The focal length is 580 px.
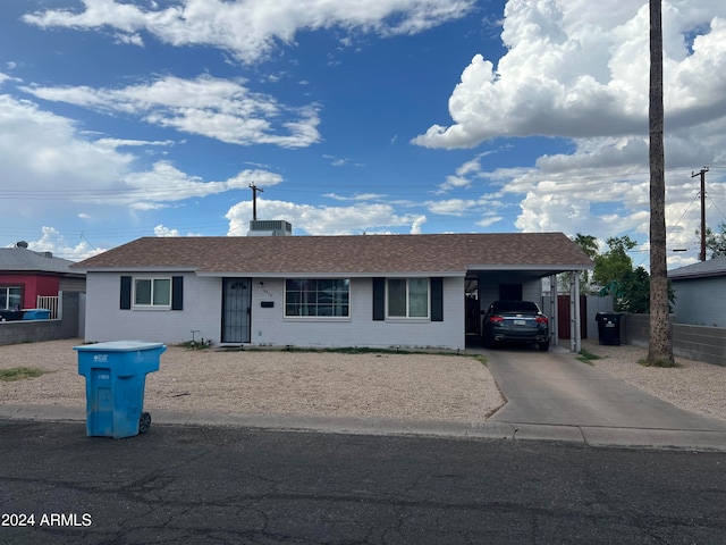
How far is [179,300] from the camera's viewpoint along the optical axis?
18.8m

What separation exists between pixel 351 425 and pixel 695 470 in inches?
158

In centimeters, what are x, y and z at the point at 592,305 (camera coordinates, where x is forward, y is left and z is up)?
(2220, -880, -128)

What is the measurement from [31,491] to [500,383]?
27.6 ft

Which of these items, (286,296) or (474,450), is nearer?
(474,450)

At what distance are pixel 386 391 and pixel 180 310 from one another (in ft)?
34.9

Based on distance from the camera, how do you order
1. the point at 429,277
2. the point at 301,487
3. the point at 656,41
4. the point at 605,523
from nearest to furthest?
the point at 605,523 < the point at 301,487 < the point at 656,41 < the point at 429,277

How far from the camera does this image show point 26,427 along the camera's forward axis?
7789mm

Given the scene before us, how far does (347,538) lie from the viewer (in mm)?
4223

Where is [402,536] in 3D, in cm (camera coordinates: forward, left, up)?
(426, -29, -194)

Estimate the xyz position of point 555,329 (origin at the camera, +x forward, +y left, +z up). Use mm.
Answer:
(19328, -6409, -1909)

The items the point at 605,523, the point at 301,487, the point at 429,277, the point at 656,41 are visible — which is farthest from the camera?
the point at 429,277

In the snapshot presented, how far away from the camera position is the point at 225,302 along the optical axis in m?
18.8

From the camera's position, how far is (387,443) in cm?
698

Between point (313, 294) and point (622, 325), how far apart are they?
1068 centimetres

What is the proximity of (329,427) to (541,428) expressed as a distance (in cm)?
280

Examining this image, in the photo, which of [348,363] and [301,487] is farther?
[348,363]

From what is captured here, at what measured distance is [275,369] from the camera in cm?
1303

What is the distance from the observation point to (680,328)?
15.6 metres

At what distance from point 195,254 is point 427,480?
52.5ft

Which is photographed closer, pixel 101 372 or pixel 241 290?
pixel 101 372

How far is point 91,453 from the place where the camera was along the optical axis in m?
6.47

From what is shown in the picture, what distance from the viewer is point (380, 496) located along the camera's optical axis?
5.08m
